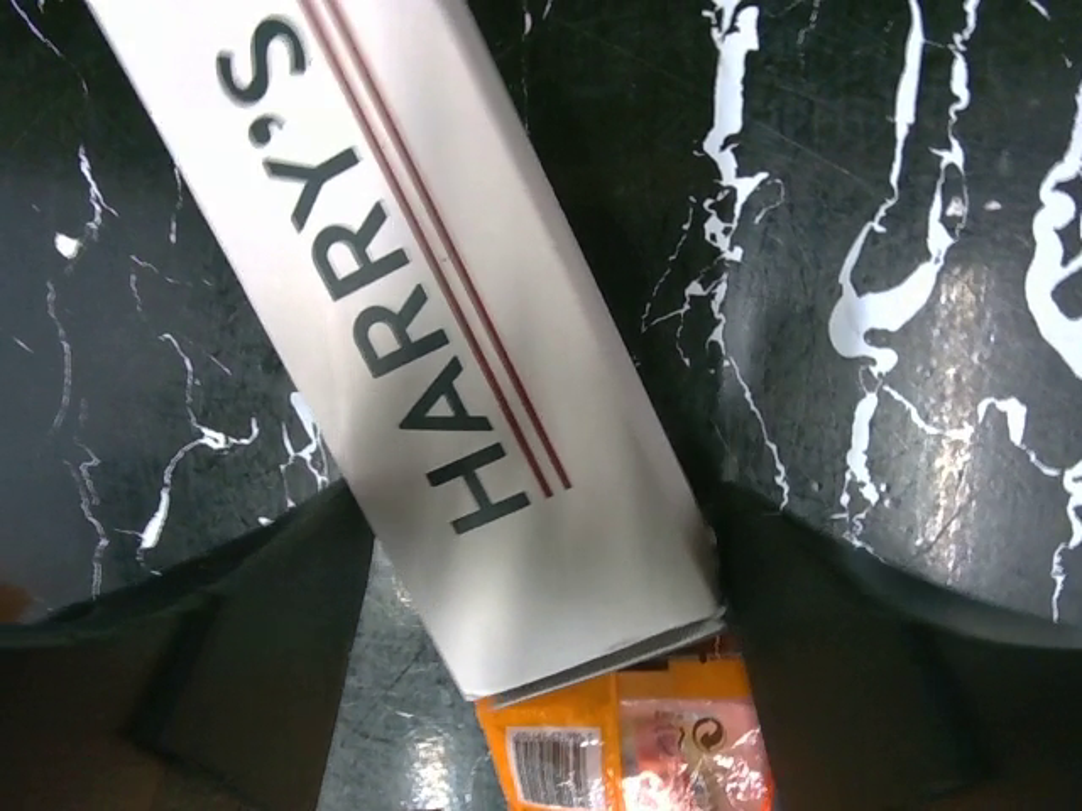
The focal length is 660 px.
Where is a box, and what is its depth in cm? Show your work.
Pixel: (347, 142)
Edge pixels: (293, 375), (568, 226)
Size in the image = √((568 − 293)² + (375 − 226)²) = 313 px
True size ≈ 5.7 cm
Distance from the camera = focal length × true size / size in the image = 660 × 5.7 / 313 = 12.0 cm
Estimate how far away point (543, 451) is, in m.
0.12
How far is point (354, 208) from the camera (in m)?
0.11
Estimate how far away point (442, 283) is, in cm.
11.5
